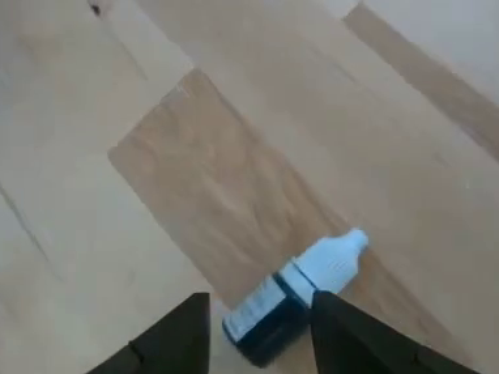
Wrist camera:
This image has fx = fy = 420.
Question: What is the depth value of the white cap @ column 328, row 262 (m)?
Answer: 0.123 meters from the camera.

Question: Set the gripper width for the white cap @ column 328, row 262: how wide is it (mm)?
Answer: roughly 15 millimeters

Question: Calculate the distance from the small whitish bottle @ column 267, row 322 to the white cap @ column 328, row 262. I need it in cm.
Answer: Around 2.5 centimeters.

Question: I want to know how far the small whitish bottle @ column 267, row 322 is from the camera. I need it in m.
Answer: That's 0.122 meters.

